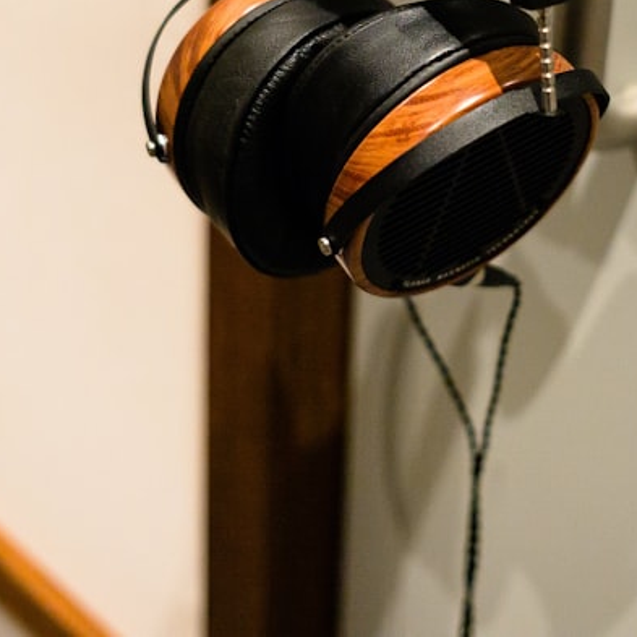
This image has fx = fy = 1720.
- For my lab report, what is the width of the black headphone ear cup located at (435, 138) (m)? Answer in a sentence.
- Measured across, the black headphone ear cup located at (435, 138) comes to 0.10 m.
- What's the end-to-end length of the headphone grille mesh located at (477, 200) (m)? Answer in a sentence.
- In the real world, the longest dimension of the headphone grille mesh located at (477, 200) is about 0.08 m.
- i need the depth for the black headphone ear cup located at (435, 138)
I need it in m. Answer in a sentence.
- The black headphone ear cup located at (435, 138) lies at roughly 0.56 m from the camera.
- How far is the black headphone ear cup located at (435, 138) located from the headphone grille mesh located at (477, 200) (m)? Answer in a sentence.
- As the crow flies, the black headphone ear cup located at (435, 138) to the headphone grille mesh located at (477, 200) is 0.04 m.
